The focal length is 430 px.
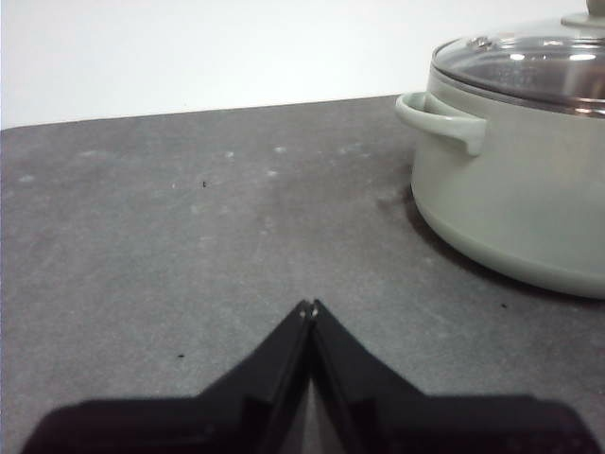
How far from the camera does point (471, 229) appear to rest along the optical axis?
0.983 ft

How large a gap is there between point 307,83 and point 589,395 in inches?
24.58

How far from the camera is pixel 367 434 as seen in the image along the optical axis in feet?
0.20

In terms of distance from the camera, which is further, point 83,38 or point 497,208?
point 83,38

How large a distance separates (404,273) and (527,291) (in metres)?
0.09

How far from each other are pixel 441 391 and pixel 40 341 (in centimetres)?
25.6

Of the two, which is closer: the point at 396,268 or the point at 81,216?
the point at 396,268

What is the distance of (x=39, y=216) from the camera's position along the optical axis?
16.73 inches

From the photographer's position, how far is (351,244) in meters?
0.37

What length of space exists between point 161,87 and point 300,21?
0.25m

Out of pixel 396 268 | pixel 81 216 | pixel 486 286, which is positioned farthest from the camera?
pixel 81 216

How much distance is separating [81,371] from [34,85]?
576mm

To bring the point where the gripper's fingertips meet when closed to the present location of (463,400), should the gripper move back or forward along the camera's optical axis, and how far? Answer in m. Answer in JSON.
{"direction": "back", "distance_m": 0.076}

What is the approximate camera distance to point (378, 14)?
70.3cm

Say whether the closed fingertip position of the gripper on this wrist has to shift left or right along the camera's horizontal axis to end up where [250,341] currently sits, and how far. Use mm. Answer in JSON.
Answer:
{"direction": "left", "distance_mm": 38}

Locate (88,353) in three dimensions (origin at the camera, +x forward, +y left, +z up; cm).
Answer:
(27.5, 14.1, -8.0)

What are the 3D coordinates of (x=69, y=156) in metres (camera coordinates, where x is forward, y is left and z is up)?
(0.556, 0.309, 0.092)

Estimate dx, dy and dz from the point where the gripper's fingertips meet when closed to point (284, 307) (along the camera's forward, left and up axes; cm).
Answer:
(17.1, 1.8, -3.0)

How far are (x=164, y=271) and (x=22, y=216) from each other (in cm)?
19.3

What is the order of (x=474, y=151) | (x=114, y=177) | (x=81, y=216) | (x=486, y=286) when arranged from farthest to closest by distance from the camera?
(x=114, y=177) > (x=81, y=216) > (x=486, y=286) > (x=474, y=151)

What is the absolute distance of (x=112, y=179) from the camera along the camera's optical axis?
0.49 m

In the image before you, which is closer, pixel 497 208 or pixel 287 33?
pixel 497 208

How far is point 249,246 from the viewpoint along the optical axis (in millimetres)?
370

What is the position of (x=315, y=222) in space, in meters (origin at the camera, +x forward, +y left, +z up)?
(0.400, -0.005, 0.005)

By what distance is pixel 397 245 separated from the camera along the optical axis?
1.195 feet

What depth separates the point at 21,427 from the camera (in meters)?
0.23

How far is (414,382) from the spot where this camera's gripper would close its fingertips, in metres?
0.14
